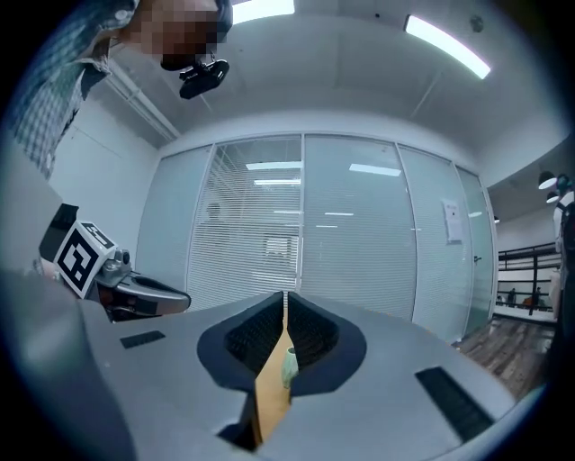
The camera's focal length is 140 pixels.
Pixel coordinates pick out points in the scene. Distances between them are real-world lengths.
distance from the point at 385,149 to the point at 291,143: 104.2 cm
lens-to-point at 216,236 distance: 118.8 cm
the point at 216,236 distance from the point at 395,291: 167.4 cm
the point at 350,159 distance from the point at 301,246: 97.8 cm
